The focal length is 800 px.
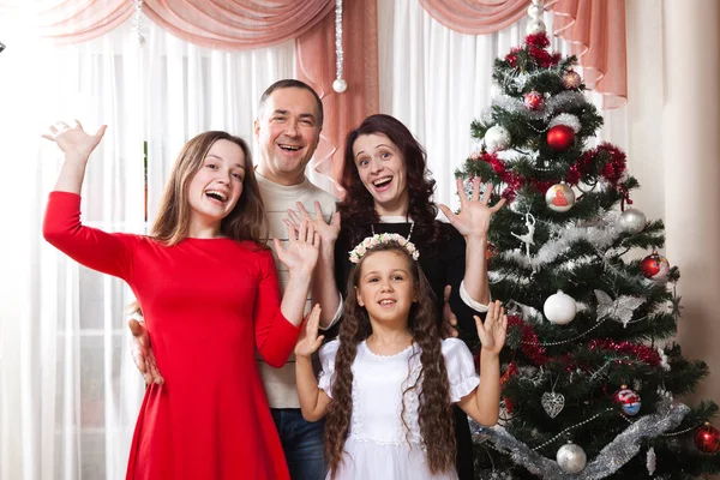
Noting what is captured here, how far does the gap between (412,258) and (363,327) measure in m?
0.24

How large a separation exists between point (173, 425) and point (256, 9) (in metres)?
2.22

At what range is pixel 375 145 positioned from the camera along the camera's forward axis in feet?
7.47

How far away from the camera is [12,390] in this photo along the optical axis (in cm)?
344

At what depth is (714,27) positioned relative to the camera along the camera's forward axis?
3.67 meters

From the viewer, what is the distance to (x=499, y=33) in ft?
12.9

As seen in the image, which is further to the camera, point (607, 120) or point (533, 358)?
point (607, 120)

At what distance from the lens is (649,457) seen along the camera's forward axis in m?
2.74

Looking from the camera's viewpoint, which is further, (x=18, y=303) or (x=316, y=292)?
(x=18, y=303)

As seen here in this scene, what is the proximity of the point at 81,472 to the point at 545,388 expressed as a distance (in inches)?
80.5

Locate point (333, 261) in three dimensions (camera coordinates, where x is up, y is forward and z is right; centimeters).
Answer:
(-6, 223, -8)

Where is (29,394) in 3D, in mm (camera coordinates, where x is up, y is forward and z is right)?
(-657, 3402, -1409)

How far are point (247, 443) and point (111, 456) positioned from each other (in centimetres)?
179

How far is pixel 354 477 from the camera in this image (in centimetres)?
203

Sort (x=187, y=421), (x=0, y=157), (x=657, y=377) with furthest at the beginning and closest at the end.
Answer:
1. (x=0, y=157)
2. (x=657, y=377)
3. (x=187, y=421)

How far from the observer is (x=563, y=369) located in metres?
2.81

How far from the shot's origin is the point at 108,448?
11.4 feet

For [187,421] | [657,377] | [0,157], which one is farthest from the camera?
[0,157]

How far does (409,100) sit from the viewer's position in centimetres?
392

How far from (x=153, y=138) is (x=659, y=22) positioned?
252 centimetres

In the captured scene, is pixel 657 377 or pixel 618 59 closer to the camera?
pixel 657 377

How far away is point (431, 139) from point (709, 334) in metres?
1.56

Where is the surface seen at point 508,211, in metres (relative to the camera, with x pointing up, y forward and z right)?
(0.10, 2.91, 0.54)
